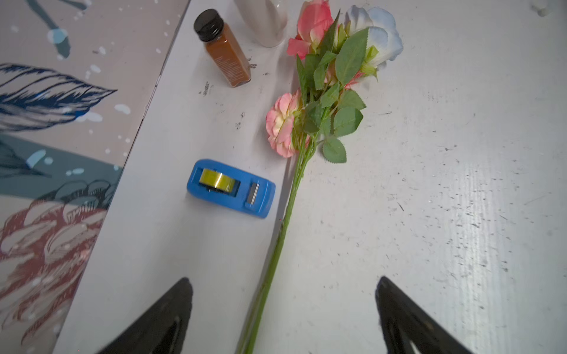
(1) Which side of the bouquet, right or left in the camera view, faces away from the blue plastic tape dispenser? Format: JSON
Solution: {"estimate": "right"}
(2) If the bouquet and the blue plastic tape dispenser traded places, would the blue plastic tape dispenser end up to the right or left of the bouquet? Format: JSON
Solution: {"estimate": "right"}
